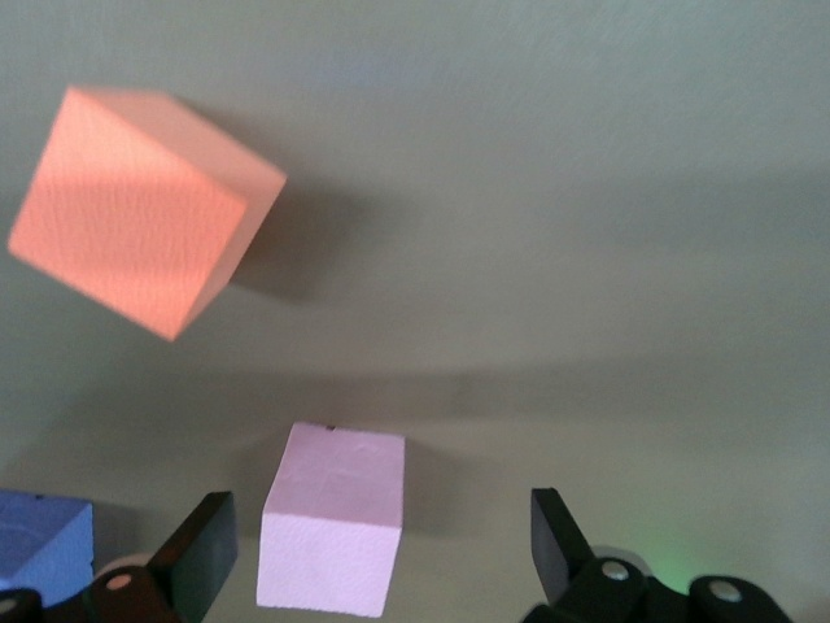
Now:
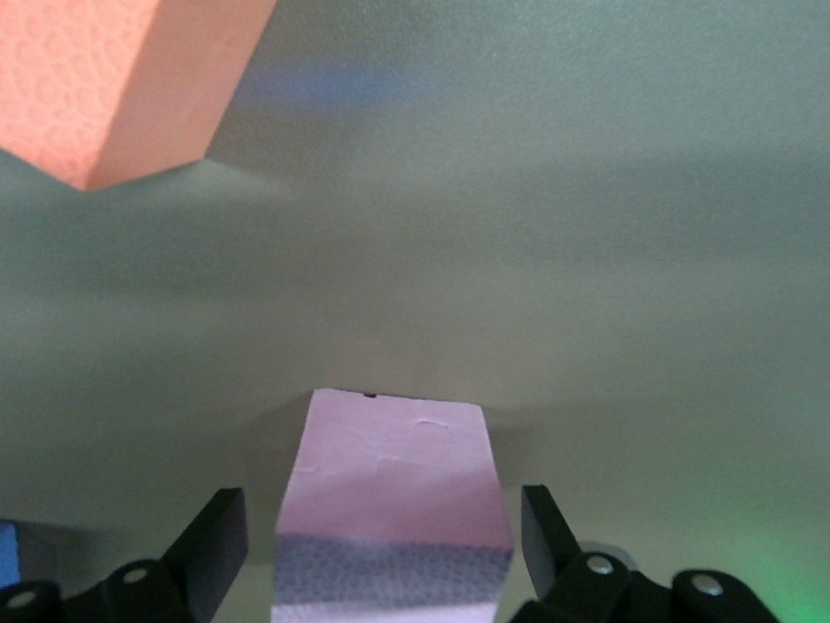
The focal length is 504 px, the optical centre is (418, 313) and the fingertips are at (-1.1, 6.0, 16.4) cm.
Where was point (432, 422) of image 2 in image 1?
[368, 448]
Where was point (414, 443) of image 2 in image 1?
[353, 462]
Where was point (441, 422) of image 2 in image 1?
[374, 448]
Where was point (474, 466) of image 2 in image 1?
[389, 478]
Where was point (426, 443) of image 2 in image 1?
[361, 462]
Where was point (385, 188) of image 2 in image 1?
[343, 299]
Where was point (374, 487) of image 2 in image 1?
[324, 490]
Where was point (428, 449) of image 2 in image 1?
[362, 466]
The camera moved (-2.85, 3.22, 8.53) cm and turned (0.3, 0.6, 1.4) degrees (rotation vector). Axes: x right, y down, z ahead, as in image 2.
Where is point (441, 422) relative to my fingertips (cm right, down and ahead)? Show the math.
Same point in image 1: (374, 448)
Lens distortion: small
Corrected for the turn = (374, 448) rotated by (-0.3, -0.6, -1.4) degrees = (372, 452)
Shift in x = 372 - 441 = -69 px
Pixels from centre = 372 - 418 = -46 px
Depth = (focal length · move right - pixels from centre · move ahead) / shift = (504 · (-2.85) - (-46) · 8.53) / (-69) = (-1436.4 - (-392.38)) / (-69) = -1044.02 / (-69) = 15.1 cm
Right of the camera = (x - centre x) · depth / focal length = (441 - 418) · 15.1 / 504 = 0.7 cm
Down from the camera = (y - centre y) · depth / focal length = (422 - 313) · 15.1 / 504 = 3.3 cm
From the fingertips = (right, down, depth) - fingertips = (0.7, 3.3, 15.1) - (-1.1, 6.0, 16.4) = (1.8, -2.7, -1.3) cm
Is that point where the fingertips would close? no
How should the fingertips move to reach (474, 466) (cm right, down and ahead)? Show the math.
Same point in image 1: (389, 478)
Lens distortion: small
Corrected for the turn = (389, 478) rotated by (-0.3, -0.6, -1.4) degrees = (388, 482)
Shift in x = 388 - 474 = -86 px
Pixels from centre = 388 - 418 = -30 px
Depth = (focal length · move right - pixels from centre · move ahead) / shift = (504 · (-2.85) - (-30) · 8.53) / (-86) = (-1436.4 - (-255.9)) / (-86) = -1180.5 / (-86) = 13.7 cm
Right of the camera = (x - centre x) · depth / focal length = (474 - 418) · 13.7 / 504 = 1.5 cm
Down from the camera = (y - centre y) · depth / focal length = (466 - 313) · 13.7 / 504 = 4.2 cm
From the fingertips = (right, down, depth) - fingertips = (1.5, 4.2, 13.7) - (-1.1, 6.0, 16.4) = (2.6, -1.8, -2.7) cm
Is that point where the fingertips would close? no
